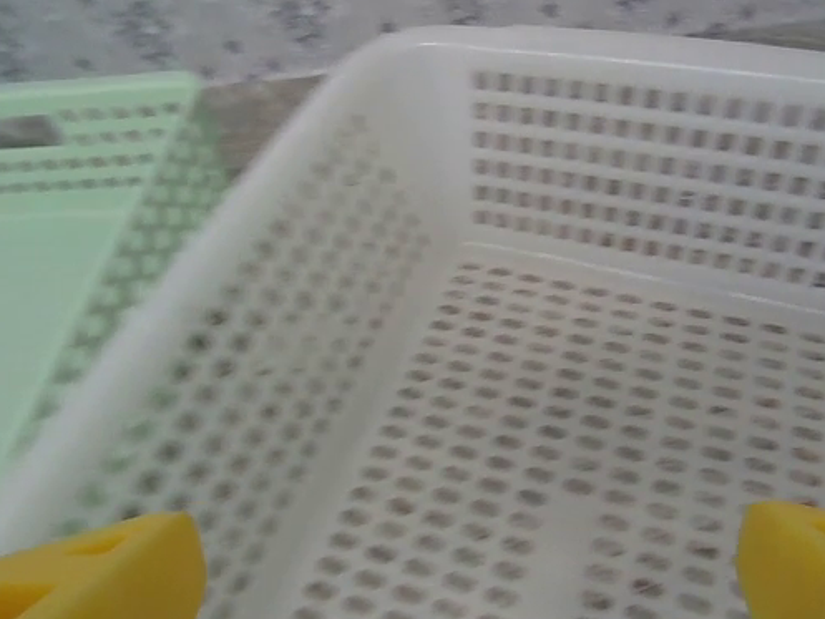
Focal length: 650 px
Q: Once the photo is flipped top to bottom, which side of the frame holds the white basket located at (550,299), left or right?
A: Right
Q: Suppose a robot must pull the teal basket located at (70,188), not push it, so it ends up further off-centre in the image. Which side of the teal basket located at (70,188) should the gripper hold, left or right?
A: Left
Q: To get the teal basket located at (70,188) out of the picture by the shortest sideways route, do I slide it right or left?
A: Left
